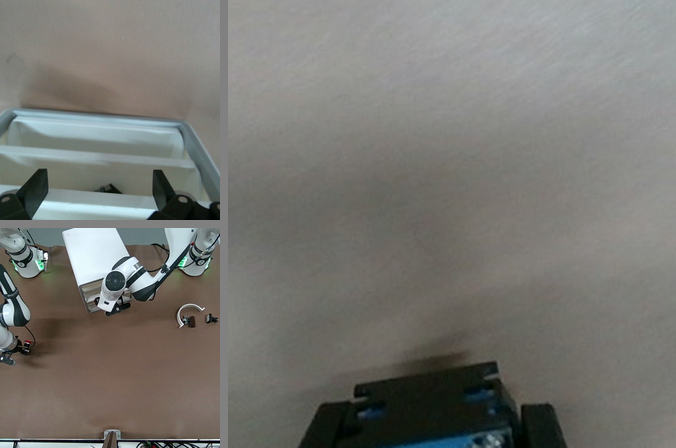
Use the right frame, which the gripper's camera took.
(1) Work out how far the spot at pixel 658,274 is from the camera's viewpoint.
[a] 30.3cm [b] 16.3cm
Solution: b
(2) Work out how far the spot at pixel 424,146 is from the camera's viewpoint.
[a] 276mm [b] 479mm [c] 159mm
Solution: c
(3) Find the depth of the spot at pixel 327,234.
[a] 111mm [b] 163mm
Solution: b
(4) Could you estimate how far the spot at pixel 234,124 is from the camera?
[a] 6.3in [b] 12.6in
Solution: a
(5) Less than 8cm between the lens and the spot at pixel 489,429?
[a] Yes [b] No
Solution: b
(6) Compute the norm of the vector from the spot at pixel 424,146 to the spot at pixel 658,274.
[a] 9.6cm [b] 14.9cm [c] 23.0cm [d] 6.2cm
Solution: d
